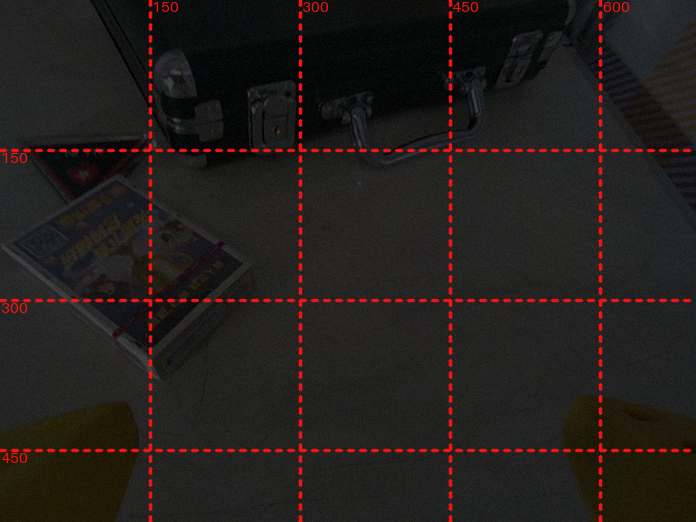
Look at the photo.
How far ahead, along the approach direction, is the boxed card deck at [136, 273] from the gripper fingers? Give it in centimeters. About 9.0 centimetres along the axis.
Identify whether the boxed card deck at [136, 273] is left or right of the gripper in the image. Left, I think.
